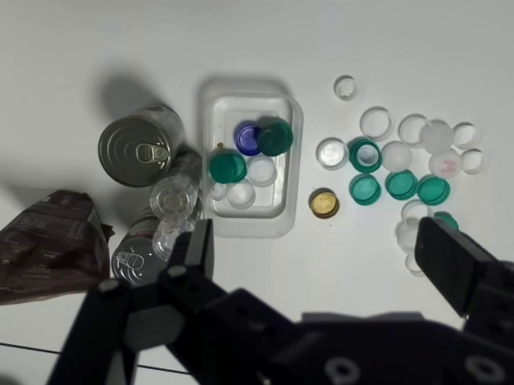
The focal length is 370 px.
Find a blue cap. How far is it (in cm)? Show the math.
Location: (247, 130)
Edge pixels: (246, 155), (247, 121)
Span in the image = √((247 - 246)² + (155 - 121)²) = 34 px
Physical span ≈ 4.3 cm
Distance = focal length × physical span / span in the image = 370 × 4.3 / 34 = 46.8 cm
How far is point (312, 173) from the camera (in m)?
0.502
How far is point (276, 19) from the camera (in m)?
0.437
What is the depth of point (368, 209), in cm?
52.1
